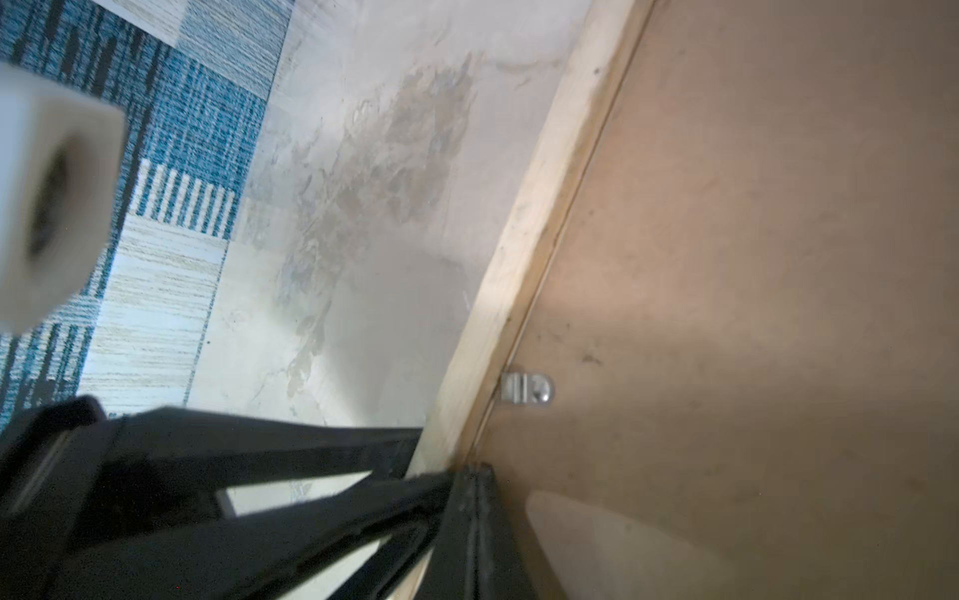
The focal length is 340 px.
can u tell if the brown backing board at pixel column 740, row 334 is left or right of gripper right
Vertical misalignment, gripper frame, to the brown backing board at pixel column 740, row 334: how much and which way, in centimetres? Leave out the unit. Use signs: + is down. -5.1
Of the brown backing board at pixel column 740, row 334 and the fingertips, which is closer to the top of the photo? the brown backing board at pixel column 740, row 334
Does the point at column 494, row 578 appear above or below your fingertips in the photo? below
